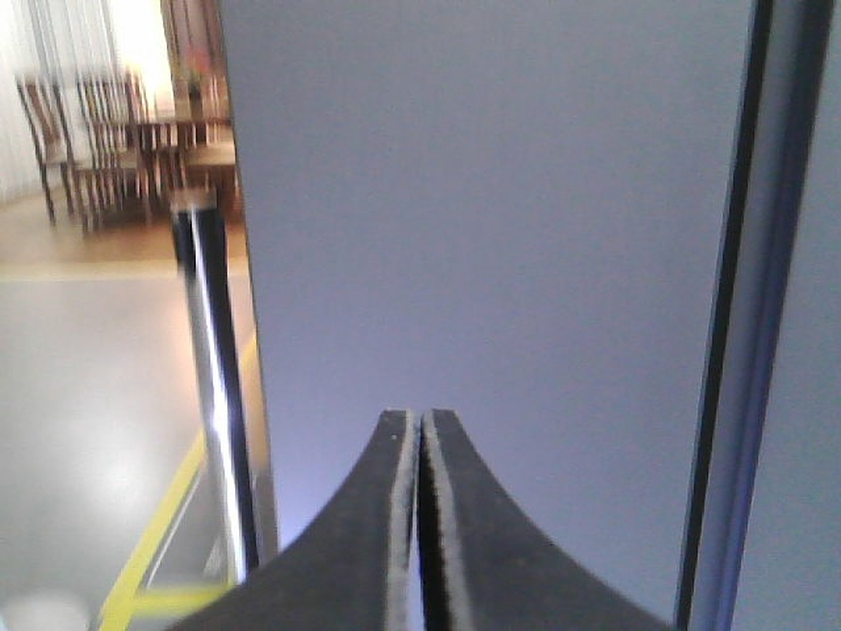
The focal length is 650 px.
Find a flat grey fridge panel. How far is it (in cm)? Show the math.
Position in the image: (500, 224)
Opposite edges: (256, 309), (710, 309)
Size in pixels = 710 - 256 = 454 px
Actual size ≈ 37.4 cm
Distance from the camera = focal length * actual size / size in pixels = 650 * 37.4 / 454 = 53.5 cm
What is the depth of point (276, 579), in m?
0.067
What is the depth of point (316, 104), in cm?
48.4
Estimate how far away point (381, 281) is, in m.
0.529
